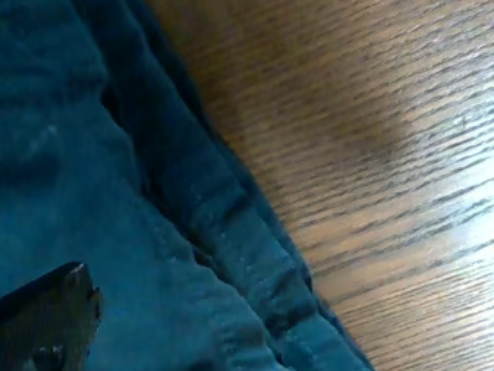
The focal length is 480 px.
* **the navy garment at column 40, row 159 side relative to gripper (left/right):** left
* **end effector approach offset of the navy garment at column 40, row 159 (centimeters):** 3.1
